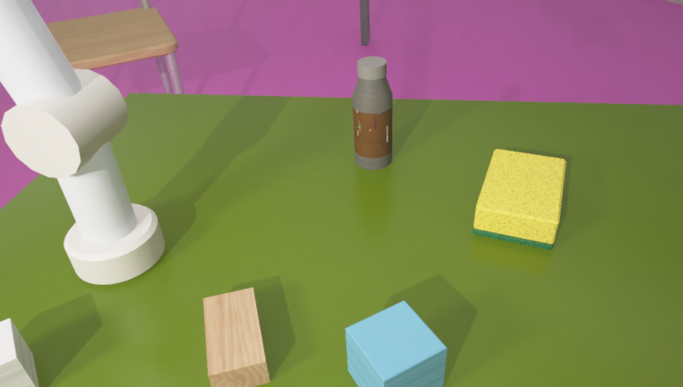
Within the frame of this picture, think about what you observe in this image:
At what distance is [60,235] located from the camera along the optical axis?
1.685 ft

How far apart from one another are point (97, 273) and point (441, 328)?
28.7 cm

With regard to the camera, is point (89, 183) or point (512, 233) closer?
point (89, 183)

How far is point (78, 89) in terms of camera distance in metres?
0.387

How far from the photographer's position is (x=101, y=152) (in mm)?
408

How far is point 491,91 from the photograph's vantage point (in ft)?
6.998

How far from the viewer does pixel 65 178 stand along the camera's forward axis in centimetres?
40.6

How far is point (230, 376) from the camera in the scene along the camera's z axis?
1.155 ft

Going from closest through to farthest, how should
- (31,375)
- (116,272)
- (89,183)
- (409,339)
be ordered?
(409,339)
(31,375)
(89,183)
(116,272)

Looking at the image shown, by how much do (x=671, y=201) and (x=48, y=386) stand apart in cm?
56.0

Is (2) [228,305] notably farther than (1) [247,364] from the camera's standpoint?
Yes

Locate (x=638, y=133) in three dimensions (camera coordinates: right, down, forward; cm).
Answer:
(34.8, -7.0, 61.6)

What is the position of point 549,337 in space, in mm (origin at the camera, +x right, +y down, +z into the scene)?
(153, 106, 386)

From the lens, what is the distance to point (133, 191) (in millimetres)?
569

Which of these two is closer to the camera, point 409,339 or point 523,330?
point 409,339

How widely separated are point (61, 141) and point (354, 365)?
0.845 feet

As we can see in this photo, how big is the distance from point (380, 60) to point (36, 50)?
0.997 feet

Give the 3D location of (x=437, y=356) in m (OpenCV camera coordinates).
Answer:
(0.060, 0.102, 0.327)

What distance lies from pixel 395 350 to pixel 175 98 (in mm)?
563

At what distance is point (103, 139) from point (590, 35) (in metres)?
2.704

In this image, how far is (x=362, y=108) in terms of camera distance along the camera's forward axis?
0.540 m

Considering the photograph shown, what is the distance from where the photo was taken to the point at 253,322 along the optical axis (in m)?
0.381

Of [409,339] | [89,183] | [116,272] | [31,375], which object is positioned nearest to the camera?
[409,339]
